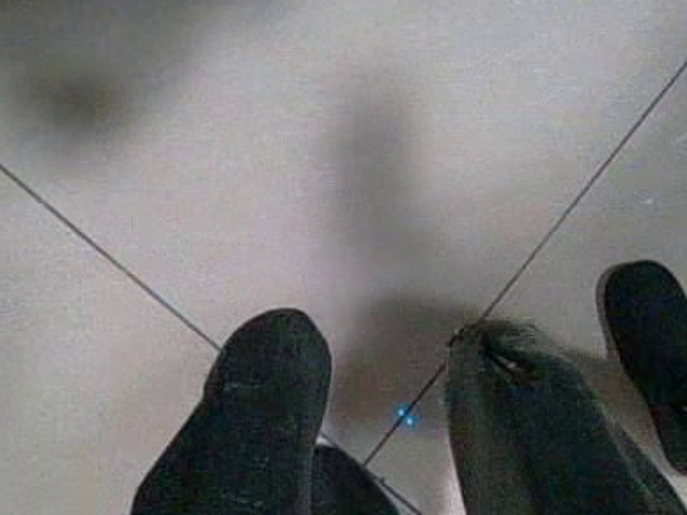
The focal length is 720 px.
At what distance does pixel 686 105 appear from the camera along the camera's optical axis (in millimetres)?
644

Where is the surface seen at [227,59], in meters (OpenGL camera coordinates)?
(-0.105, 0.175, -0.654)

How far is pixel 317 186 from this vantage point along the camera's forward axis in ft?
2.082

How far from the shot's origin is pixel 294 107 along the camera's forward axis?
646 millimetres

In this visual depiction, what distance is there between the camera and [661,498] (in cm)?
6.4

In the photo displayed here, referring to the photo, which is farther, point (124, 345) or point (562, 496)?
point (124, 345)

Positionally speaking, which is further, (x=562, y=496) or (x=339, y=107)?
(x=339, y=107)

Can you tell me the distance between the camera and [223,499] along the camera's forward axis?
0.203 feet

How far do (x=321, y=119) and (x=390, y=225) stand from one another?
4.44 inches

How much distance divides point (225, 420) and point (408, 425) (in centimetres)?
55.5

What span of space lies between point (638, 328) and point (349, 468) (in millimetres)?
270

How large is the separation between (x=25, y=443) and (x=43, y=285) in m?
0.138

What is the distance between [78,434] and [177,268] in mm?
167

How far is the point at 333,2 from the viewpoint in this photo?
66.0 centimetres

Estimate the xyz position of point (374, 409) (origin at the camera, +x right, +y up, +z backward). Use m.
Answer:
(0.026, -0.132, -0.606)

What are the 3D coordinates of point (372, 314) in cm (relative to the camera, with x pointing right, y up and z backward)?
(2.4, -5.1, -61.7)

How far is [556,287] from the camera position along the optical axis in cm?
62.4

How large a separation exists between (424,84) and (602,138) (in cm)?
16.3

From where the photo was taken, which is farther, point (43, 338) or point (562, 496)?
point (43, 338)

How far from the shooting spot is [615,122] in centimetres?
64.2

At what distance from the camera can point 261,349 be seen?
0.083 m
